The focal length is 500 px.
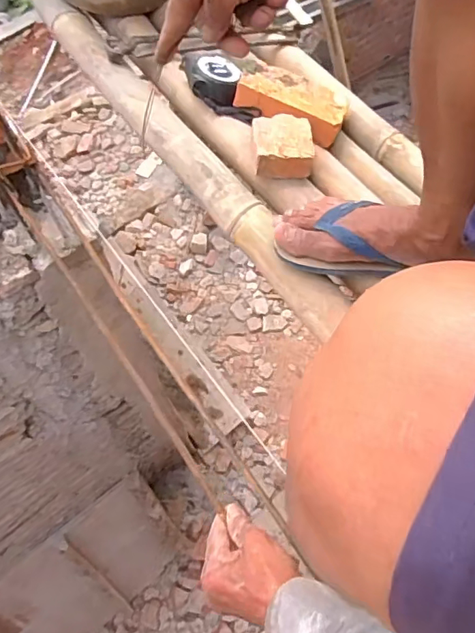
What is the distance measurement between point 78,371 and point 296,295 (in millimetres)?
714

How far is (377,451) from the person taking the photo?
0.442 feet

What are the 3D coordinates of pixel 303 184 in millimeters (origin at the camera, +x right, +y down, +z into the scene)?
(95, -189, 670)

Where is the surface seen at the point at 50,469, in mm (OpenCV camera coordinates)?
(-534, 426, 1596)

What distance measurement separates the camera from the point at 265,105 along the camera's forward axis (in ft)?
2.248

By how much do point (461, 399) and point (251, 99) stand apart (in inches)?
25.97

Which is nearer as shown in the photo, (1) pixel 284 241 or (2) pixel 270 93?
(1) pixel 284 241

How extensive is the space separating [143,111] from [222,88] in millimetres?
124

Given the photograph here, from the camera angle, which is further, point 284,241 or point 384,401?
point 284,241

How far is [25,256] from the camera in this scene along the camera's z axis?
78.4 cm

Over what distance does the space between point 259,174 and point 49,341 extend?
538mm

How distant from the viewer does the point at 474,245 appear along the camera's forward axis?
33.1 cm

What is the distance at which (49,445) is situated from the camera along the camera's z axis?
4.600ft

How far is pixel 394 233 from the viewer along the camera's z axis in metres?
0.541

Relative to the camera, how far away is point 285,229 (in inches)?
22.82

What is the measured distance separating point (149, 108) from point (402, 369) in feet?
2.292

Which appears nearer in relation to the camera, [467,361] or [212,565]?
[467,361]

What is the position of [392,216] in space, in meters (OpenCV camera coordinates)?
(0.182, -0.119, 0.554)

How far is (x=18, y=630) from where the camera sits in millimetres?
2386

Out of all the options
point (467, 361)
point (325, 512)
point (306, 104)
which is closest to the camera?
point (467, 361)

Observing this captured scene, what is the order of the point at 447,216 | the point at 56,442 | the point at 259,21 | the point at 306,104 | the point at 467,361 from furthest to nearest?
1. the point at 56,442
2. the point at 306,104
3. the point at 447,216
4. the point at 259,21
5. the point at 467,361

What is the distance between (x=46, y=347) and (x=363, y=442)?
930 mm

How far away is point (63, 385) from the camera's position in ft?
3.894
